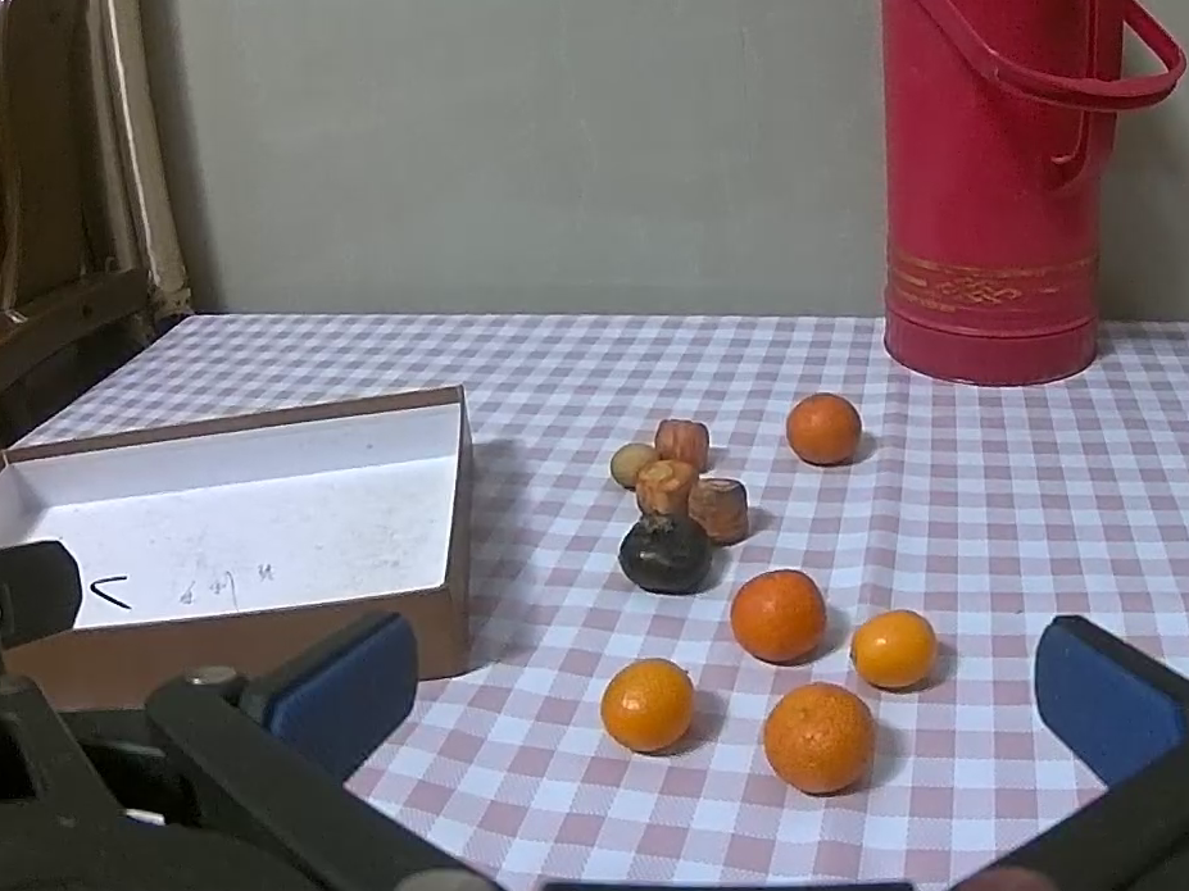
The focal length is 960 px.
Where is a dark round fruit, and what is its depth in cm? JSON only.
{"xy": [663, 553], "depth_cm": 42.6}
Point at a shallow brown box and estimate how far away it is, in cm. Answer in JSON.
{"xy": [243, 541], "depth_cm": 48.0}
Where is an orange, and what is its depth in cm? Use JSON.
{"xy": [820, 726], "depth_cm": 30.5}
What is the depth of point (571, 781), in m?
0.328
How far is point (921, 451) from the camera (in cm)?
53.9
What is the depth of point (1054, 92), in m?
0.484
